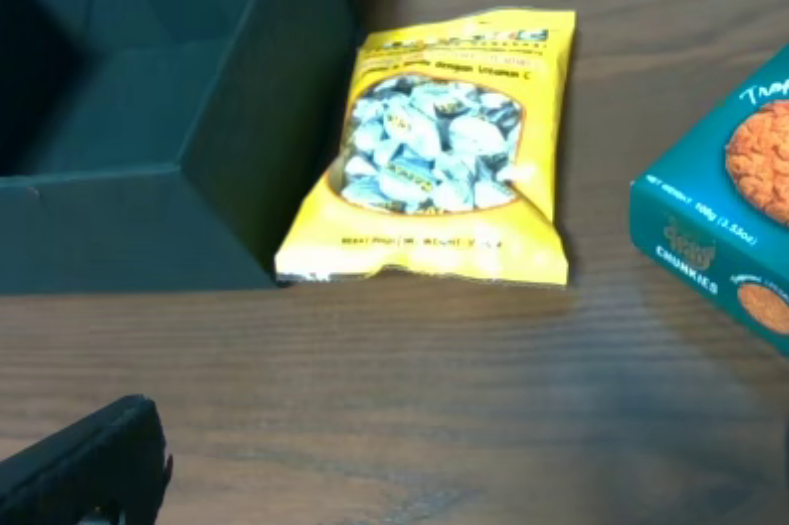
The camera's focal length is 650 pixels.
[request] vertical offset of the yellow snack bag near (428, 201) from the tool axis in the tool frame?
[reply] down: 30 mm
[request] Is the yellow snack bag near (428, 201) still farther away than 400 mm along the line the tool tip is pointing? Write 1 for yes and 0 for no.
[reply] 0
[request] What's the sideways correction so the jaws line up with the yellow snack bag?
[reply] left: 15 mm
